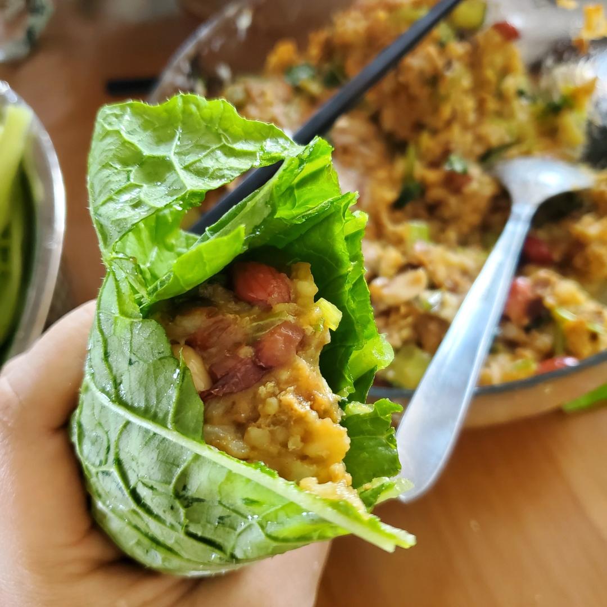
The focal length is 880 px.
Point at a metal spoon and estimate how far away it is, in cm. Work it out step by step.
Pixel: (474, 326)
Edge pixels: (401, 499), (547, 159)
Apparent size = √((547 − 401)² + (499 − 159)²) = 370 px
Actual size ≈ 13.5 cm
Distance from the camera = focal length × actual size / apparent size = 880 × 13.5 / 370 = 32.1 cm
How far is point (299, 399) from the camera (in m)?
0.21
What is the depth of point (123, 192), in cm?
21.8
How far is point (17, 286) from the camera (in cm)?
40.0
